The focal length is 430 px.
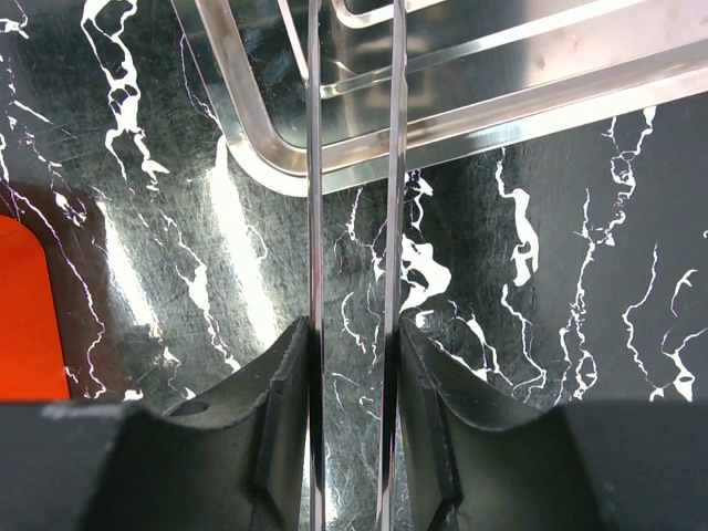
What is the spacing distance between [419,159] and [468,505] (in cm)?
16.1

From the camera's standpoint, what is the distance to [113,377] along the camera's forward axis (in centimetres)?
27.5

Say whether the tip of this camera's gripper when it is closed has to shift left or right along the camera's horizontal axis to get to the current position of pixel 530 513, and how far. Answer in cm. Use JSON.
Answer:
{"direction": "right", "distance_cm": 1.8}

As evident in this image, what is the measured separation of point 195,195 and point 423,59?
0.128 m

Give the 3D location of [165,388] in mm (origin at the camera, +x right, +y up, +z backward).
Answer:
(-124, -76, -276)

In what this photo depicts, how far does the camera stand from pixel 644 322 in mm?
235

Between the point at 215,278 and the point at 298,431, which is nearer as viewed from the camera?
the point at 298,431

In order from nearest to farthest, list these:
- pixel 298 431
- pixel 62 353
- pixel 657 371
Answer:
pixel 298 431, pixel 657 371, pixel 62 353

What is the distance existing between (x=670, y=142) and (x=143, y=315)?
0.948 ft

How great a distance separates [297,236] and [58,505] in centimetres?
20.0

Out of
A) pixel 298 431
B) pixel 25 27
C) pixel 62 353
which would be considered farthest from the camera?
pixel 62 353

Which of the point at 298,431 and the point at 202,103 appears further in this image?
the point at 202,103

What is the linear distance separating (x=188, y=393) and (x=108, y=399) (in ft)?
0.187

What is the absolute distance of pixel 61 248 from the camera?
0.239 m

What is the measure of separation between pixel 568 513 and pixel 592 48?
0.667 feet

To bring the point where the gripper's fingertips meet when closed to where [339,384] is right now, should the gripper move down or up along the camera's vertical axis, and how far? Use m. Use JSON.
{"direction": "down", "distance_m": 0.051}

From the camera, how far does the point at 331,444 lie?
0.287m

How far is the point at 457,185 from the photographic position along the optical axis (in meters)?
0.211

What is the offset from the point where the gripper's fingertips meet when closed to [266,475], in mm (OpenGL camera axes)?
(-13, -14, 79)

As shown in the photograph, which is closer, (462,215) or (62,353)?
(462,215)

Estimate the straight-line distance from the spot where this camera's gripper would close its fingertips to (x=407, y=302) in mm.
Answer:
94

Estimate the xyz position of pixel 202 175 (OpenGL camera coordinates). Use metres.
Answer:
(-0.078, 0.048, -0.217)

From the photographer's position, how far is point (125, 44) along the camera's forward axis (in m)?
0.194

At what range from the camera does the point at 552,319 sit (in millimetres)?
237

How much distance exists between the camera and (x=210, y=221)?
227 millimetres

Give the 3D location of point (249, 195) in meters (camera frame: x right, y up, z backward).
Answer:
(-0.055, 0.038, -0.220)

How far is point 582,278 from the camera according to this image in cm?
22.6
